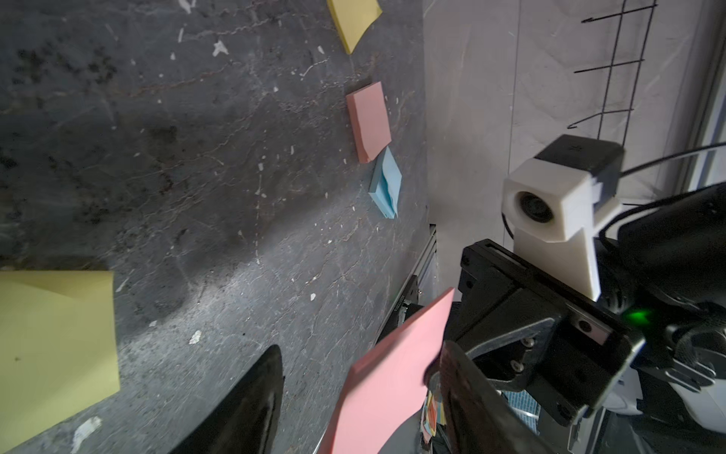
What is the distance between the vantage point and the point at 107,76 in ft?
0.369

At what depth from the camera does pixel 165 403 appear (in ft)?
0.458

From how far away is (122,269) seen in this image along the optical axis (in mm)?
121

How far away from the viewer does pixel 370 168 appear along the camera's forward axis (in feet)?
1.128

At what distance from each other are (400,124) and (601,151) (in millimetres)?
348

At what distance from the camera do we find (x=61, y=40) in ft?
0.329

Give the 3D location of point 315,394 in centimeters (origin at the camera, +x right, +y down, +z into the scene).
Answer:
(-4.8, 17.1, 26.1)

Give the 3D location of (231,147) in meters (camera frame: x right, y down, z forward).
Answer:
(-0.085, -0.043, 0.166)

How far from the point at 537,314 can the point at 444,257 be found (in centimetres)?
63.9

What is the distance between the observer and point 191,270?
148 millimetres

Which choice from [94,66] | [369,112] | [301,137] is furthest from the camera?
[369,112]

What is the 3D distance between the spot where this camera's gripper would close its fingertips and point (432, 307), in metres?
0.040

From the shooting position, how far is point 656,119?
1.501ft

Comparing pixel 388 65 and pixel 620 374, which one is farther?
pixel 388 65

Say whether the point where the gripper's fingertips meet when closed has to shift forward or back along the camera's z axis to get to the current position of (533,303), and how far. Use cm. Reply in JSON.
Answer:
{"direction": "forward", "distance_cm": 4.3}

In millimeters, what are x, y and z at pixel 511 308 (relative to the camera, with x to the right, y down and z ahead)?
(81, 47, 138)

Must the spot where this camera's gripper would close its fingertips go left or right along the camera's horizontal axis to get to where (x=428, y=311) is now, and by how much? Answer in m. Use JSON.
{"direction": "right", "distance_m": 0.030}

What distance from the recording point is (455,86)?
594 millimetres

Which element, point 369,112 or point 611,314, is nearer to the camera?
point 611,314

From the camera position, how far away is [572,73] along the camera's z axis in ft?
1.612

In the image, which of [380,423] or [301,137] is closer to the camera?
[380,423]

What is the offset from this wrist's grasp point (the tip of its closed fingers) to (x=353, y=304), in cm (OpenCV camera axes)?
(-1.1, 5.4, 22.9)

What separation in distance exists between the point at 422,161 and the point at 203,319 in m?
0.515

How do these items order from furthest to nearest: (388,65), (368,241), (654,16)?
(654,16) → (388,65) → (368,241)

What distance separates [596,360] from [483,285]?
0.064 metres

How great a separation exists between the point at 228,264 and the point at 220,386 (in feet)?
0.250

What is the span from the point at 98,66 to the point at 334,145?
0.592 ft
